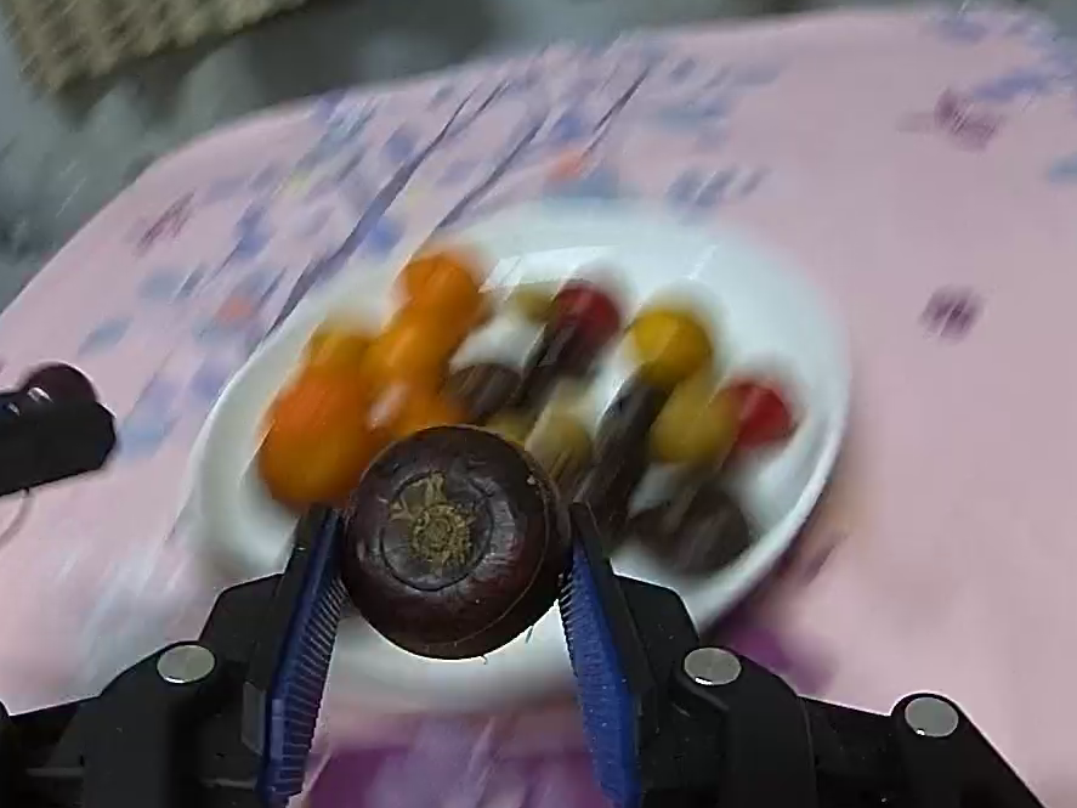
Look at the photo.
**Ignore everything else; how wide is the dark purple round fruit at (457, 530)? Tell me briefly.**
Roughly 35 millimetres.

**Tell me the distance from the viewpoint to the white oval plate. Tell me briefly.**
Roughly 274 millimetres from the viewpoint.

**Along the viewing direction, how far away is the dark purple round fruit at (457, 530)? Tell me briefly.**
About 111 millimetres.

